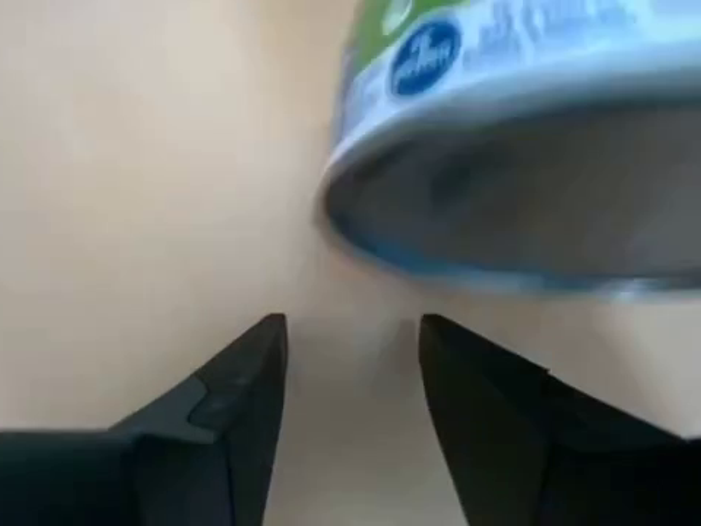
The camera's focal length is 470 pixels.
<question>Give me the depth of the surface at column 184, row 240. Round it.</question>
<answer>Maybe 4 in.</answer>
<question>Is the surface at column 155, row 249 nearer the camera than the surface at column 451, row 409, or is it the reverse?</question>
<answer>The surface at column 451, row 409 is in front.</answer>
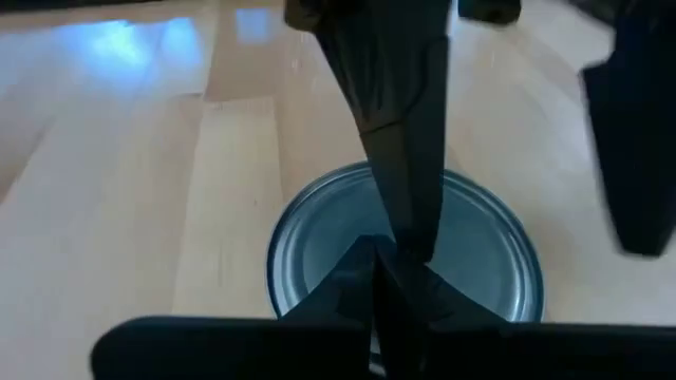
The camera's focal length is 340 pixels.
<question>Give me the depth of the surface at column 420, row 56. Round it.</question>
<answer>Maybe 3 in.</answer>
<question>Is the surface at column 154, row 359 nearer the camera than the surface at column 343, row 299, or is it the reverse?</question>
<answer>The surface at column 154, row 359 is in front.</answer>
